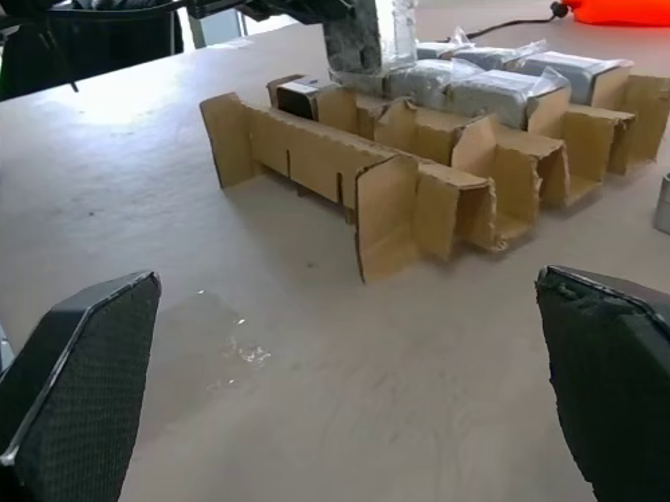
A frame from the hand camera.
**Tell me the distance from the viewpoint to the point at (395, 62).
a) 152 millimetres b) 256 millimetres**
b)

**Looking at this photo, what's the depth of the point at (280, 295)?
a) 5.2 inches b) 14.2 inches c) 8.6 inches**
c)

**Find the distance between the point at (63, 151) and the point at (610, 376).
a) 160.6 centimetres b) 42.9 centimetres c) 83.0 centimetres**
b)

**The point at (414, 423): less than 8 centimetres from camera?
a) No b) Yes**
a)

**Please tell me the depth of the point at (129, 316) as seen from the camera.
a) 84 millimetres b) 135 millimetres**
a)

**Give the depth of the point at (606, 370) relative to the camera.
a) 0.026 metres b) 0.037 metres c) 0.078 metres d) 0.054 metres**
c)

